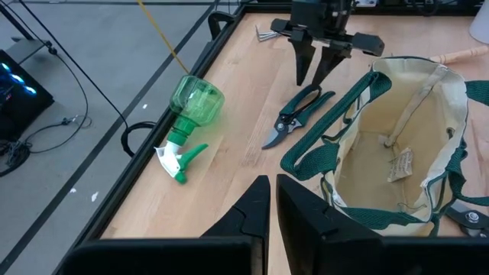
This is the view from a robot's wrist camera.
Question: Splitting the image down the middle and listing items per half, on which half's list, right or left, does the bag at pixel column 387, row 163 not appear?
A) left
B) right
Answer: A

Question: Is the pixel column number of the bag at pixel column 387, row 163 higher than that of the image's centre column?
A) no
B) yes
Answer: B

